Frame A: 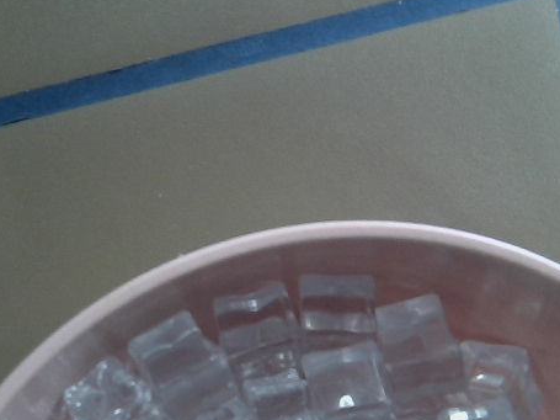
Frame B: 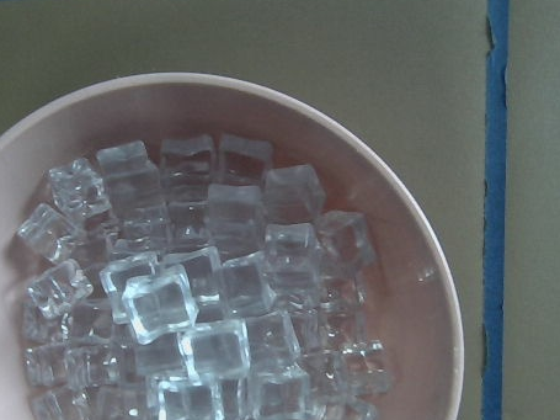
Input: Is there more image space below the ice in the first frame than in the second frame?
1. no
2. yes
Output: 1
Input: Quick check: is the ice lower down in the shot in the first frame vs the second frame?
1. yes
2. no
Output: 1
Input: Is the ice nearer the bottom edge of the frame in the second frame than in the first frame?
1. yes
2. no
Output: 2
